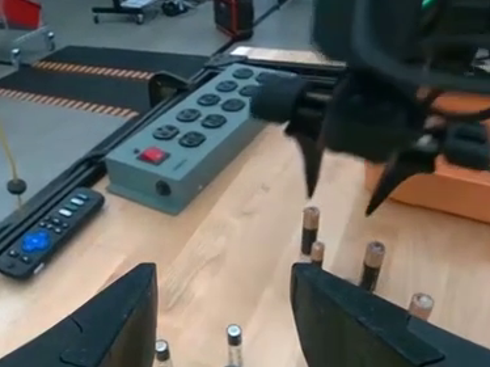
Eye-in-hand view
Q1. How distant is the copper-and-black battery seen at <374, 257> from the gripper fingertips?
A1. Around 296 millimeters to the copper-and-black battery seen at <374, 257>.

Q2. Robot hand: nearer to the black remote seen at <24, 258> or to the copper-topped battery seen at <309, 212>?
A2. The copper-topped battery is nearest.

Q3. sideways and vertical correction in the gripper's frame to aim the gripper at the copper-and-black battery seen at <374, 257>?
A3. The in-plane displacement from the gripper axis to the copper-and-black battery seen at <374, 257> amounts to 148 millimeters to the right and 105 millimeters down.

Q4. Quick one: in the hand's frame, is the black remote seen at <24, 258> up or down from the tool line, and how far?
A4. For the arm to point straight at the black remote seen at <24, 258>, its up/down shift in the tool frame is 143 millimeters down.

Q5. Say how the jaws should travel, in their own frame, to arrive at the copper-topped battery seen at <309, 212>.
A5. In the tool frame, the offset from the fingertips to the copper-topped battery seen at <309, 212> is 106 millimeters to the right, 87 millimeters down and 295 millimeters forward.

